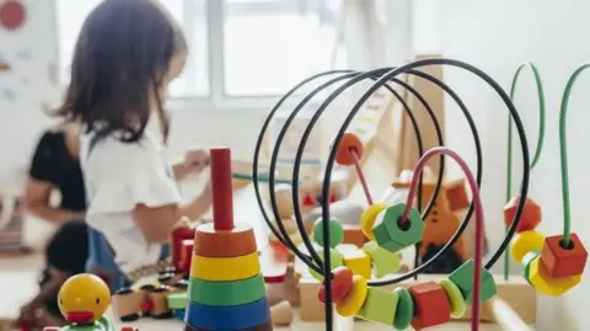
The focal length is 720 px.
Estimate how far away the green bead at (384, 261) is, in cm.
58.7
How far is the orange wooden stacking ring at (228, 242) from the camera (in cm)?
42.2
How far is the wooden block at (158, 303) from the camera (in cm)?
69.1
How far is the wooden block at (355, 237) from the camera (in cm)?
79.6
